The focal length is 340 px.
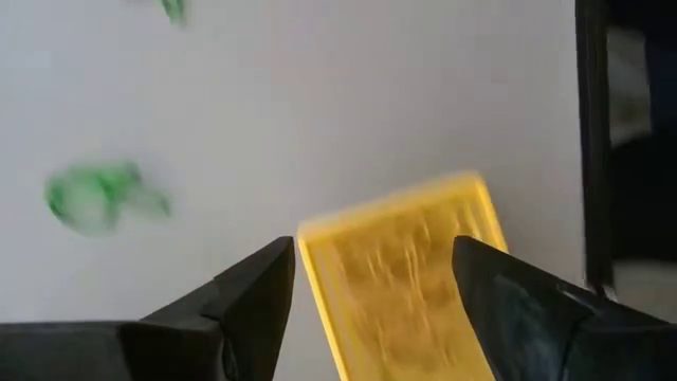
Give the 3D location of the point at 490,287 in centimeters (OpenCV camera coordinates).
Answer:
(3.6, 2.3, 8.3)

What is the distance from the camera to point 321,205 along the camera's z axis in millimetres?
261

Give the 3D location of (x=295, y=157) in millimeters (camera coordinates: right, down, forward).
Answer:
(-35, -28, 264)

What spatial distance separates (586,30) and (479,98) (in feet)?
0.28

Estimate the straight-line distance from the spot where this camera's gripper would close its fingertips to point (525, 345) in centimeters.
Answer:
5.0

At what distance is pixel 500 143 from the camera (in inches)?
9.63

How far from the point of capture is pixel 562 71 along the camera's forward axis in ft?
0.79

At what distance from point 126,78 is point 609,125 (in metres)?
0.37

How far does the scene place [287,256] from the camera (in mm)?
93

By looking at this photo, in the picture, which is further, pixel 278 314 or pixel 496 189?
pixel 496 189

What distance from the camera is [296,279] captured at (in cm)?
26.3

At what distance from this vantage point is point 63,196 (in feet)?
0.94

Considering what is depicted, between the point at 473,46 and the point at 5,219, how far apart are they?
16.25 inches

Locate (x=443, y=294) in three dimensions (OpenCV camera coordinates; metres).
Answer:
(0.070, 0.069, 0.234)

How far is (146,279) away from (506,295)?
28.7cm

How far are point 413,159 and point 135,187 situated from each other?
22.5 centimetres

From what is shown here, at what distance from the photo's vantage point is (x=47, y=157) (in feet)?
0.96

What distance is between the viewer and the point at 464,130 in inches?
9.75

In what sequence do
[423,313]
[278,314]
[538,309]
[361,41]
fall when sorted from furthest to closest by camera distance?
[361,41] > [423,313] > [278,314] > [538,309]

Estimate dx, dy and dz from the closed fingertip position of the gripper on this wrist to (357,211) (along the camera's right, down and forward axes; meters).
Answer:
(0.001, -0.006, 0.149)

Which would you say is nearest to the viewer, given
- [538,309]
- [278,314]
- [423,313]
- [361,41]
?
[538,309]

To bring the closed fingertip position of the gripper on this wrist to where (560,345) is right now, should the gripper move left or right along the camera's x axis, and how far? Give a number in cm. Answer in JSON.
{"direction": "right", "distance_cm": 2.9}

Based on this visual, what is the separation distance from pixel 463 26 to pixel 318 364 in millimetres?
274

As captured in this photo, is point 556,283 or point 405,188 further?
point 405,188

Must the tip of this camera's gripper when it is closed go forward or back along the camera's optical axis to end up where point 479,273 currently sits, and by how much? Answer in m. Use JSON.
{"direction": "back", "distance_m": 0.022}

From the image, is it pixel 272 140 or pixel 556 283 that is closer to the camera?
pixel 556 283

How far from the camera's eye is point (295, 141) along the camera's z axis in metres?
0.26
